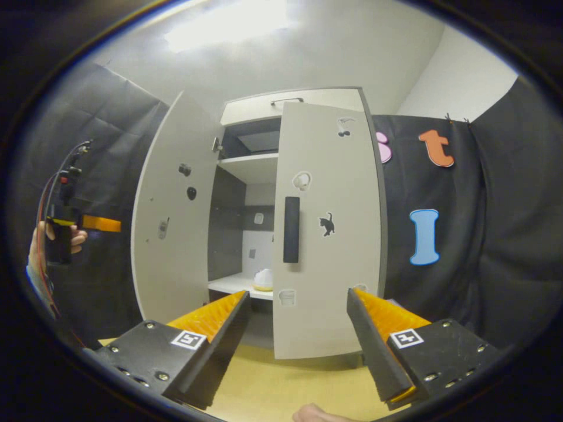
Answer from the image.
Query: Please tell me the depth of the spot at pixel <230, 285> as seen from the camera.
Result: Roughly 559 millimeters from the viewpoint.
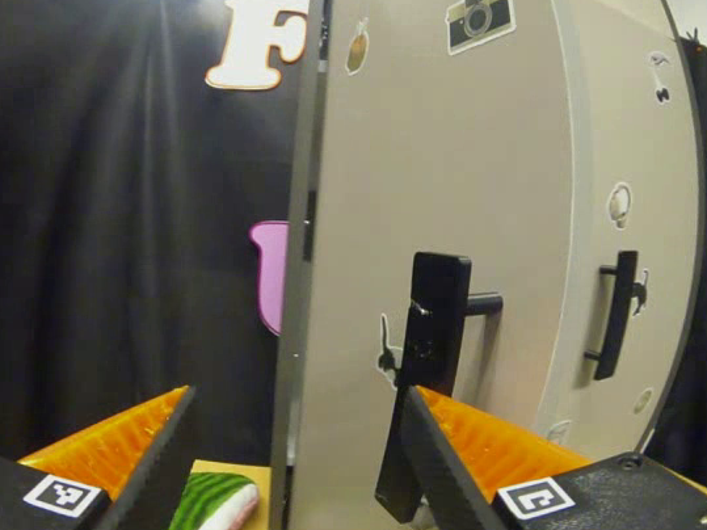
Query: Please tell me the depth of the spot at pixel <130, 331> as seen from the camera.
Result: Roughly 865 millimeters from the viewpoint.
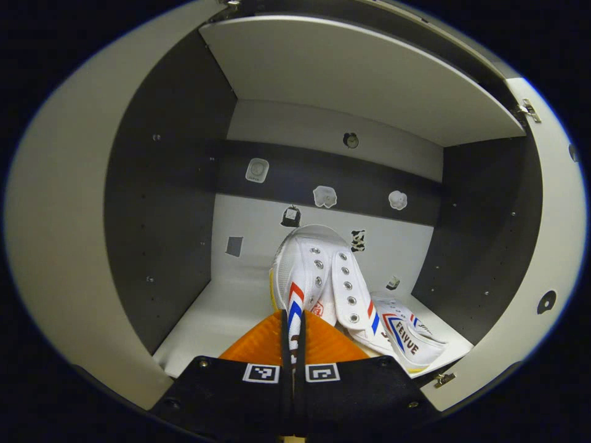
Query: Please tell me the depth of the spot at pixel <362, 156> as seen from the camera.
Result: Roughly 338 millimeters from the viewpoint.
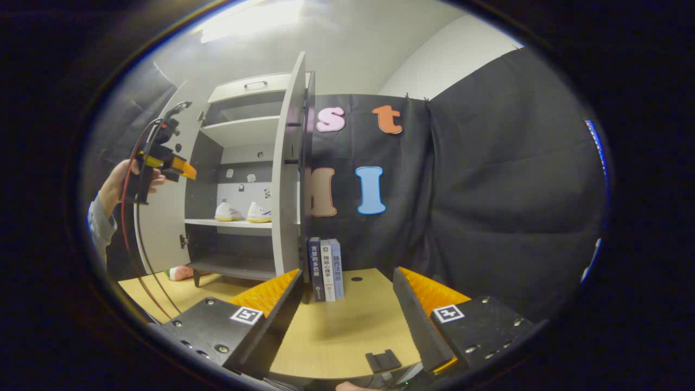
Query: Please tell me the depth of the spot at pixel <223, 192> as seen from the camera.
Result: Roughly 777 millimeters from the viewpoint.
